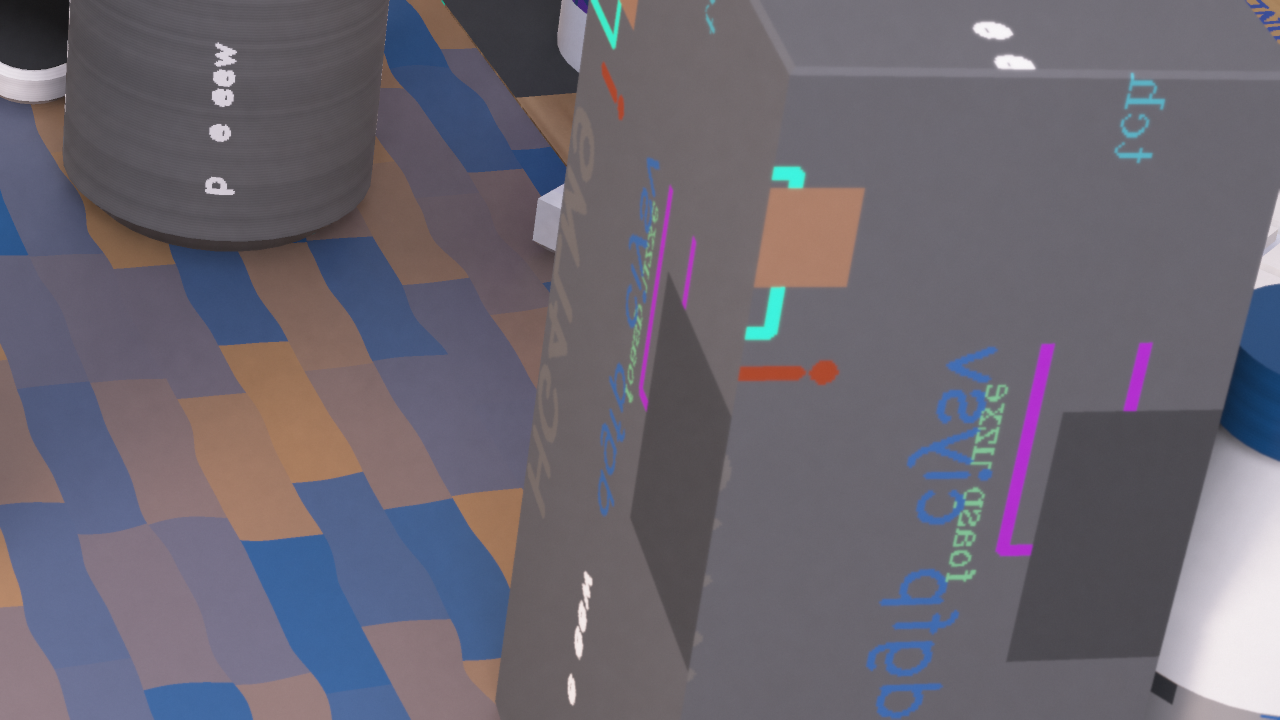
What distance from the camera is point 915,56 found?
0.434m

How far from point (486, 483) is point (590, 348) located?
13.0cm

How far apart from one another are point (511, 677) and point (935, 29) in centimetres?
18.0

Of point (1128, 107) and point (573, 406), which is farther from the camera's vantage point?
point (573, 406)

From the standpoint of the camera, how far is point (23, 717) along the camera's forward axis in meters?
0.577

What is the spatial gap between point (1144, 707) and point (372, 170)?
296mm

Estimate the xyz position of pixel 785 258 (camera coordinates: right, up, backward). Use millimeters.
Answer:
(18, 13, -442)

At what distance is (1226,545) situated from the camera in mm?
492

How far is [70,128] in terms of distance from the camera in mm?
711

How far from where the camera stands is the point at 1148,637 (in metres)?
0.491

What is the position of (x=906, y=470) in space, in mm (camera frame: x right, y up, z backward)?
(35, -15, -465)

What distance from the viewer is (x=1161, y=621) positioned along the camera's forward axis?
0.489 metres

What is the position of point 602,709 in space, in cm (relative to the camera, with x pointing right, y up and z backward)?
(-0.6, -5.2, -52.3)

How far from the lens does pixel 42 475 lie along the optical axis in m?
0.637

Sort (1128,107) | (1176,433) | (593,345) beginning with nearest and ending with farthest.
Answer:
(1128,107), (1176,433), (593,345)

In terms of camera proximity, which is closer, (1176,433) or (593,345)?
(1176,433)

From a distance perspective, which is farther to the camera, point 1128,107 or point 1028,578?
point 1028,578

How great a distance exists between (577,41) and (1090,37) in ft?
1.176

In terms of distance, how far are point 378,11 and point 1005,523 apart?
0.868 feet

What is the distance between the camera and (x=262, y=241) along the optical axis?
70.7cm

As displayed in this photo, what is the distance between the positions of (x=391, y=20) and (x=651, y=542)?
1.106 ft

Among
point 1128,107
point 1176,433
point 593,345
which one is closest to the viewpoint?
point 1128,107

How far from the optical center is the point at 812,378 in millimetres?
453
